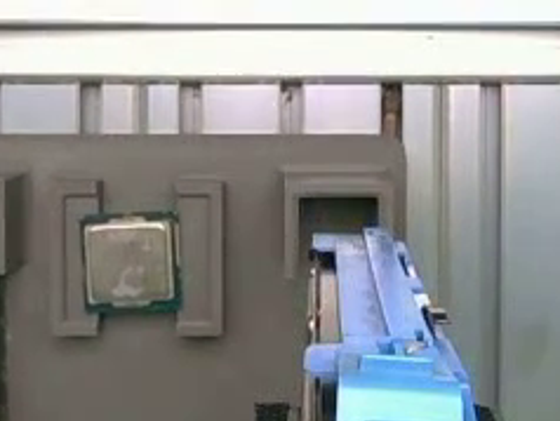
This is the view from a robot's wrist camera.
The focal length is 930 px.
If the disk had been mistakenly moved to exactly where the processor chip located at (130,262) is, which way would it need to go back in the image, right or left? Right.
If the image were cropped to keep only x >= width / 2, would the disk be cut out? No.
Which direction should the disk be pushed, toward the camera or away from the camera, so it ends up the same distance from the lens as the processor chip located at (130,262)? Away from the camera.
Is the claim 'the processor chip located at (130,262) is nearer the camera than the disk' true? No.
